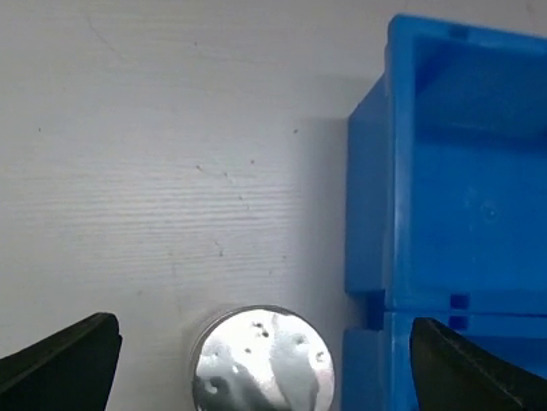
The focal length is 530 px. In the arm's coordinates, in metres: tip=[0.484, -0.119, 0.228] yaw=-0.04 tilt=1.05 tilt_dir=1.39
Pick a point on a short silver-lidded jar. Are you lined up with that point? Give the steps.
Short silver-lidded jar: at (261, 363)
Going straight down, the gripper lands at: (234, 332)
Offset right in the image ≈ 0.010 m
Offset up in the image ≈ -0.012 m
Image right, in the arm's axes = (cos(yaw), sin(yaw)) = (cos(-0.04), sin(-0.04)) = (0.999, -0.040)
Image up, in the arm's axes = (-sin(yaw), cos(yaw)) = (0.040, 0.999)
Move = offset right × image right + offset up × image up = 0.010 × (0.999, -0.040) + (-0.012) × (0.040, 0.999) = (0.010, -0.012) m
New position = tip + move = (0.484, -0.119) + (0.010, -0.012) = (0.494, -0.131) m
Distance to move = √(0.010² + (-0.012)²) = 0.016 m
Lined up (within 0.02 m)? 0.016 < 0.02, so yes
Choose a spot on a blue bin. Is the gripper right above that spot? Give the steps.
Blue bin: at (514, 157)
Going straight down, the gripper lands at: (234, 332)
Offset right in the image ≈ 0.232 m
Offset up in the image ≈ 0.138 m
Image right, in the arm's axes = (cos(yaw), sin(yaw)) = (cos(-0.04), sin(-0.04)) = (0.999, -0.040)
Image up, in the arm's axes = (-sin(yaw), cos(yaw)) = (0.040, 0.999)
Move = offset right × image right + offset up × image up = 0.232 × (0.999, -0.040) + 0.138 × (0.040, 0.999) = (0.237, 0.129) m
New position = tip + move = (0.484, -0.119) + (0.237, 0.129) = (0.721, 0.010) m
Distance to move = √(0.237² + 0.129²) = 0.270 m
Lined up (within 0.02 m)? 0.270 ≥ 0.02, so no
